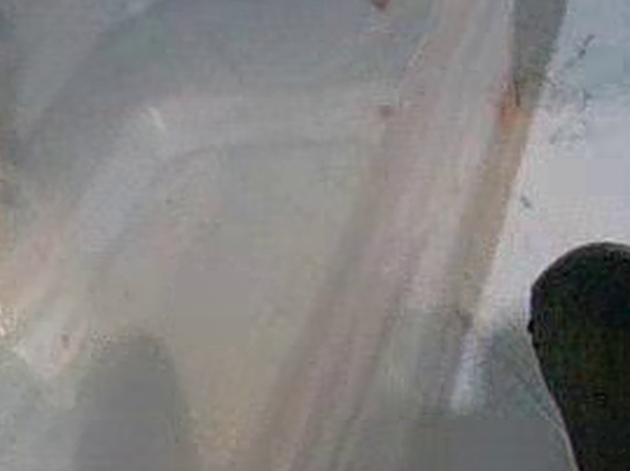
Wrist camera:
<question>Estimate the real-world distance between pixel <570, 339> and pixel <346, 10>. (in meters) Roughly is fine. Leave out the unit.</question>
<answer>0.12</answer>
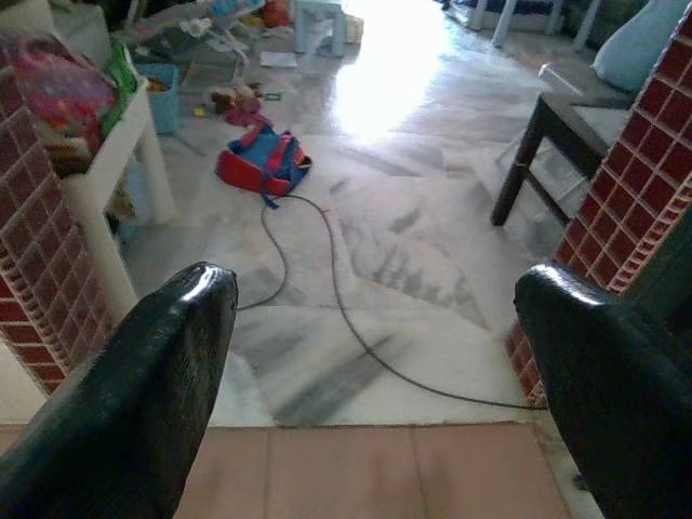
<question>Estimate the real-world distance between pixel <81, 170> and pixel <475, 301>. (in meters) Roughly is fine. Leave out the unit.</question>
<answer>0.85</answer>
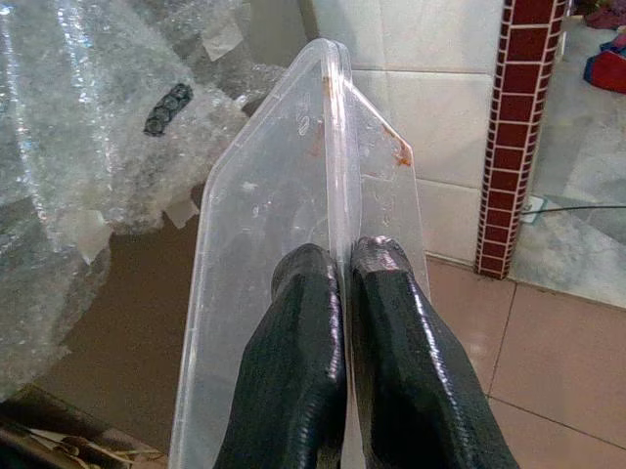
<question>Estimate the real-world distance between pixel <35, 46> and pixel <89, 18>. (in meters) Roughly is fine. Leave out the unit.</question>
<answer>0.04</answer>
